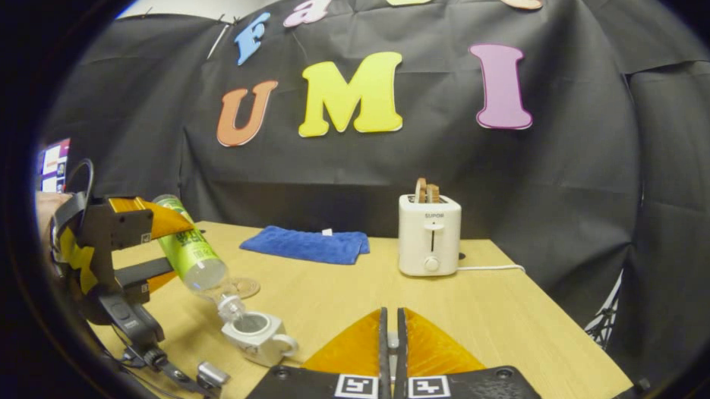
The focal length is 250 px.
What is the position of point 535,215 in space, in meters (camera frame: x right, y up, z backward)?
(0.511, -0.038, -0.576)

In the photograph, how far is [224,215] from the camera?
1.050m

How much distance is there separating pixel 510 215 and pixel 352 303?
538mm

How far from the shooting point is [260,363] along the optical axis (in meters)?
0.209

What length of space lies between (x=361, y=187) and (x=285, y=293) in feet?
1.474

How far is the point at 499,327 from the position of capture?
10.46 inches

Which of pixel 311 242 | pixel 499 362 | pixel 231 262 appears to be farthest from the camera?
pixel 311 242

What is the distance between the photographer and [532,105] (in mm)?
509

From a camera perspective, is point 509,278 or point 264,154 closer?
point 509,278

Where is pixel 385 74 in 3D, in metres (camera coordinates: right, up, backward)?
(0.080, 0.452, -0.698)

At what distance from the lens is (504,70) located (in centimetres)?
51.1

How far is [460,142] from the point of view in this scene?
630 mm

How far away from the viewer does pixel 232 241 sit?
754 millimetres

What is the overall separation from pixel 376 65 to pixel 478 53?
325 millimetres

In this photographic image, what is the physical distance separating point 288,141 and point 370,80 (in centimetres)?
36.8

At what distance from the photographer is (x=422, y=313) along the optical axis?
33.9cm

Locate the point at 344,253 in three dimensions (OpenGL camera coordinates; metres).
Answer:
(-0.029, -0.156, -0.630)

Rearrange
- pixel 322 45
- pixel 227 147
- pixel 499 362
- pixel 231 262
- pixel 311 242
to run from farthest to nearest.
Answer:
1. pixel 227 147
2. pixel 322 45
3. pixel 311 242
4. pixel 231 262
5. pixel 499 362

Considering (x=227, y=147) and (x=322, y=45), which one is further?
(x=227, y=147)

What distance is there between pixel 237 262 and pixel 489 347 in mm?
588

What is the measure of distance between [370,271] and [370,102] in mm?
564

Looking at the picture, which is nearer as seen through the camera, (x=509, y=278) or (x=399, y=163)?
(x=509, y=278)

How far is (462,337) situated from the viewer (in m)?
0.259
